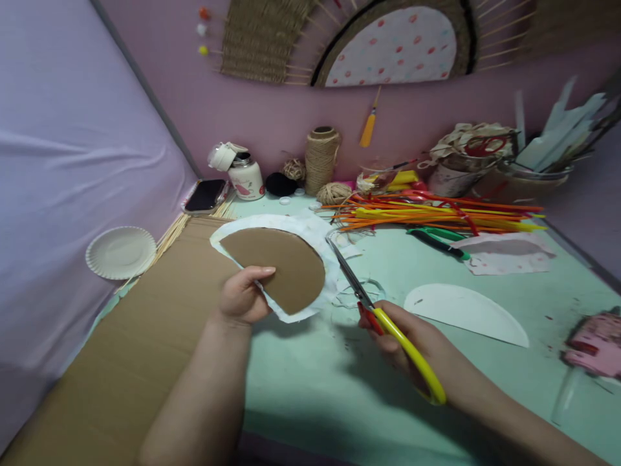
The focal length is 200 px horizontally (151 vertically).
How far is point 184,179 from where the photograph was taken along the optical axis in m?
0.50

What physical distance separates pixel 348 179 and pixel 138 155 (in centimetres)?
48.4

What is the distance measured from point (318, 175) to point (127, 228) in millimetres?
435

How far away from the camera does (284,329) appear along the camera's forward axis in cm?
31.2

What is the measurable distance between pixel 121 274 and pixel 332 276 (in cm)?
39.1

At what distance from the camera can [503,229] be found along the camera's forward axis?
460 millimetres

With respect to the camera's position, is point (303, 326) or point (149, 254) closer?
point (303, 326)

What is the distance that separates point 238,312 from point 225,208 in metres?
0.40

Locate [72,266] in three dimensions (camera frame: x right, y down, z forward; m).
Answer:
(-0.367, 0.069, 0.245)

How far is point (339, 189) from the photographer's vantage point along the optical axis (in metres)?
0.48

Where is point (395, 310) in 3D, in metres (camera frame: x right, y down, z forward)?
(0.086, 0.109, 0.243)

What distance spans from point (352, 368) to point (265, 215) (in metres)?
0.29

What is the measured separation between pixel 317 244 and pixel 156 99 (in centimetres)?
52.2

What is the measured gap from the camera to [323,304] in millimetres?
239

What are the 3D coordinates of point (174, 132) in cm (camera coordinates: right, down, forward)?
(-32.3, -32.2, 42.9)

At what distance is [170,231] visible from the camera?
44.0 cm

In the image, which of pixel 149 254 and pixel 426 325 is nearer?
pixel 426 325

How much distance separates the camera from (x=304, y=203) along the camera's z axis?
52.5cm

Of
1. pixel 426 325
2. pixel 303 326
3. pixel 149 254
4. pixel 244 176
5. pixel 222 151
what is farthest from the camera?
pixel 244 176

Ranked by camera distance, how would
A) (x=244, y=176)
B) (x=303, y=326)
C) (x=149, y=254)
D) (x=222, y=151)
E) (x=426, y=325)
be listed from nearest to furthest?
(x=426, y=325)
(x=303, y=326)
(x=149, y=254)
(x=222, y=151)
(x=244, y=176)

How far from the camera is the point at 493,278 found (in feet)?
1.34

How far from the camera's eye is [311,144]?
1.385 feet

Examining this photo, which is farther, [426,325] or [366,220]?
[366,220]
